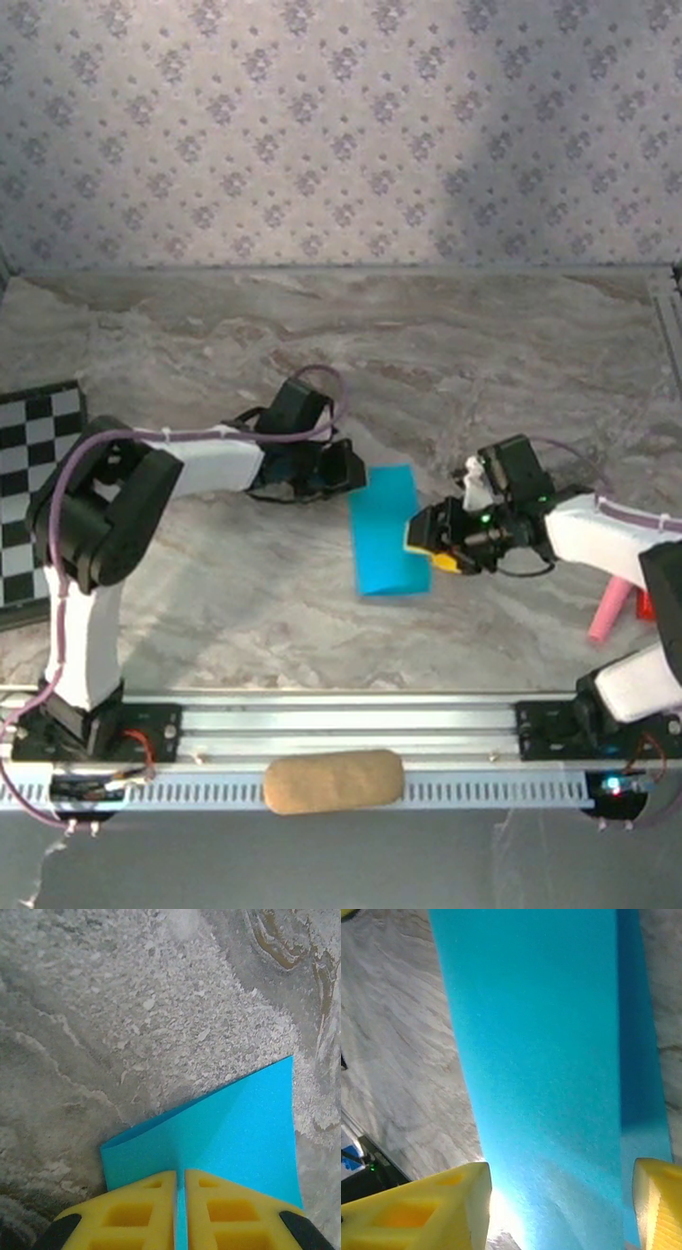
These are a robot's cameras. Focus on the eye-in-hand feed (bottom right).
[request] Which way in the onboard image, up or down, gets the tool pointing at the blue paper at (x=541, y=1008)?
A) up
B) down
[reply] A
[request] What lateral offset separates the blue paper at (x=541, y=1008) from the gripper's fingertips, in centimeters?
[reply] 0.7 cm left.
[request] Along the gripper's forward direction, how far do the fingertips have left to the blue paper at (x=541, y=1008)?
A) 8.1 cm
B) 16.3 cm
C) 2.0 cm
D) 4.0 cm
[reply] D
